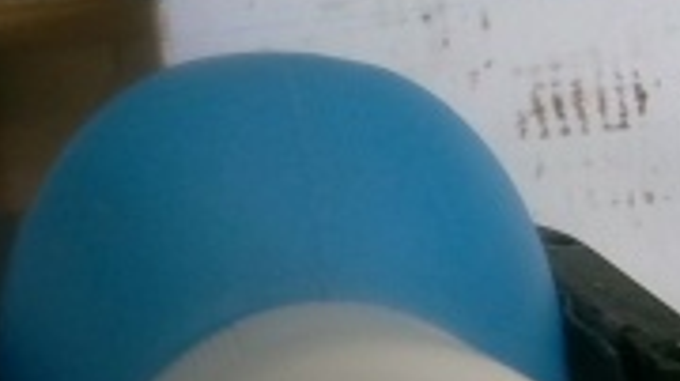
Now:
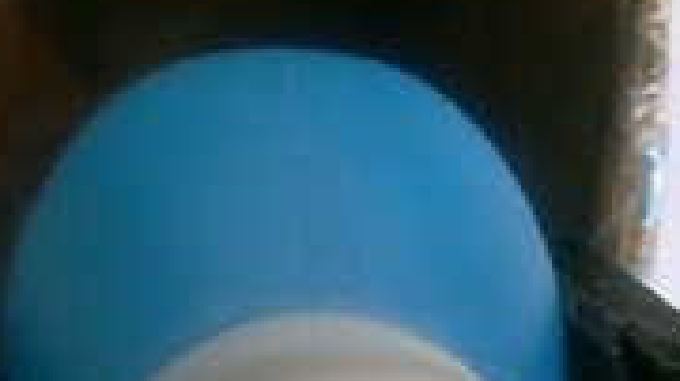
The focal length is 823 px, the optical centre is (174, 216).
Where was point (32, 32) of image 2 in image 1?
out of view
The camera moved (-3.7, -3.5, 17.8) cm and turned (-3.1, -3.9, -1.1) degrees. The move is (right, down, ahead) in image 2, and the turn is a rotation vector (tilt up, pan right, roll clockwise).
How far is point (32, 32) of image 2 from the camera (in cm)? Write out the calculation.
Match in image 1: out of view, so can't triangulate
Estimated depth ~ 19.0 cm
